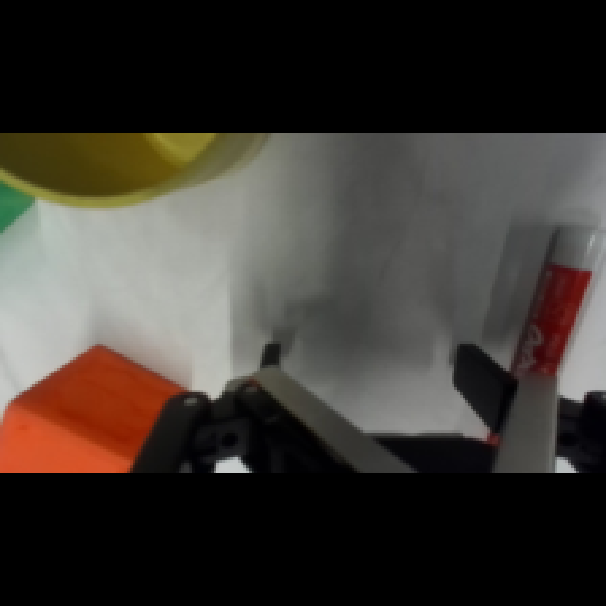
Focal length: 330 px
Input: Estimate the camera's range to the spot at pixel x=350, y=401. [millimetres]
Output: roughly 168mm
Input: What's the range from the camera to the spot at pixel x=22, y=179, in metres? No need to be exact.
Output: roughly 0.07m
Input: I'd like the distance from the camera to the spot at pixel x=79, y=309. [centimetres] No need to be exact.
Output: roughly 16cm
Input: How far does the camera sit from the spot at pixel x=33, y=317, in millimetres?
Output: roughly 164mm
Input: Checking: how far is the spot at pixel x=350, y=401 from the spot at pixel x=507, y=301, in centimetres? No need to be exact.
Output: roughly 9cm
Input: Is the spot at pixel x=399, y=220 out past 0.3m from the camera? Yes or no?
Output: no
